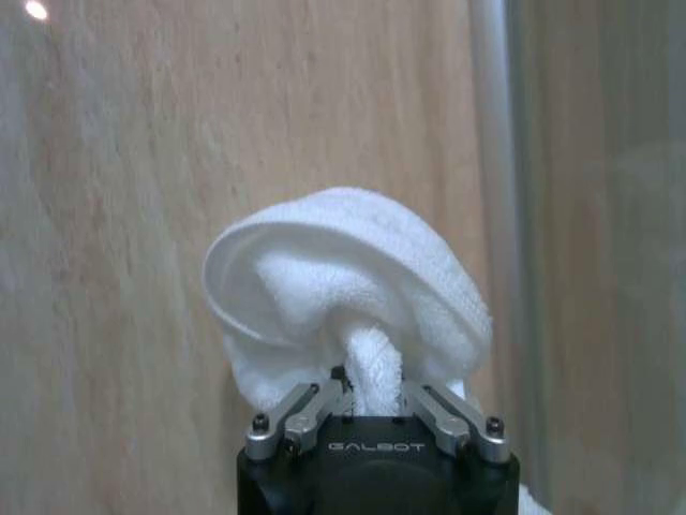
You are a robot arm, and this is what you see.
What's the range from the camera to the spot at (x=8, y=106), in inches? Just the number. 7.6
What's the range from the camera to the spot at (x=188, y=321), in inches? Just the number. 9.5
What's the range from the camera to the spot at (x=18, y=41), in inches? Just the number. 7.6
